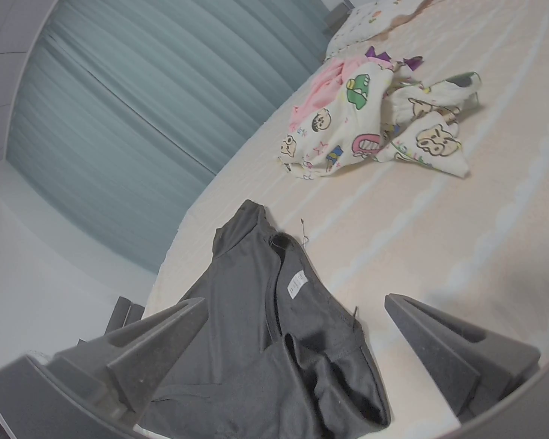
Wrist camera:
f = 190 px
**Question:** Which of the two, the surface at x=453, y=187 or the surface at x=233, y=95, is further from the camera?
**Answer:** The surface at x=233, y=95

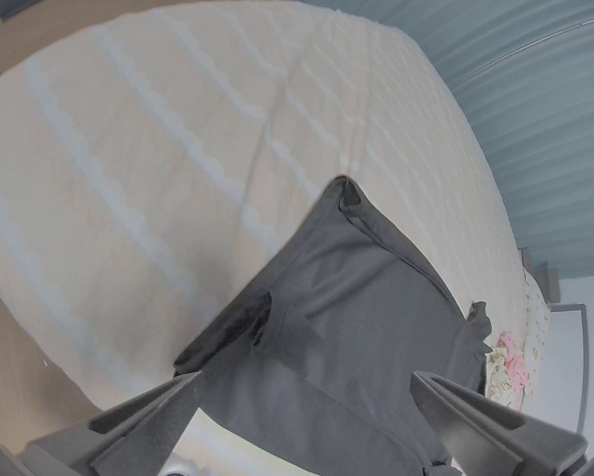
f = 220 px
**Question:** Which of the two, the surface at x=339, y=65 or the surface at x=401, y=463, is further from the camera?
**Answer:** The surface at x=339, y=65

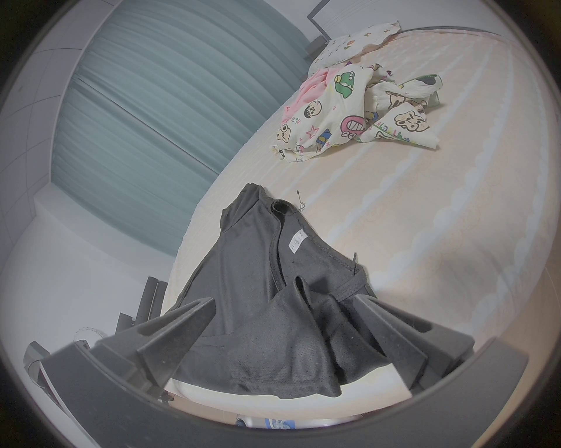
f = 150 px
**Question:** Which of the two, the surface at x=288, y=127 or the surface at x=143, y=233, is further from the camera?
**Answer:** The surface at x=143, y=233

